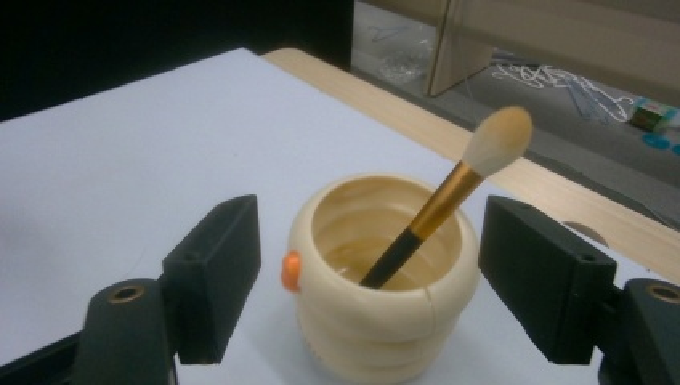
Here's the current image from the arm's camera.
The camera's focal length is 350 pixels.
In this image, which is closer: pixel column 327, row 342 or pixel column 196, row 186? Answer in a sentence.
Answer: Pixel column 327, row 342 and pixel column 196, row 186 differ in depth, and the closer of them is pixel column 327, row 342.
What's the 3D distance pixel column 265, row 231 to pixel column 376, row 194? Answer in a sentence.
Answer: From pixel column 265, row 231 to pixel column 376, row 194 it is 126 mm.
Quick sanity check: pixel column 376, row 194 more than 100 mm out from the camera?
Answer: Yes
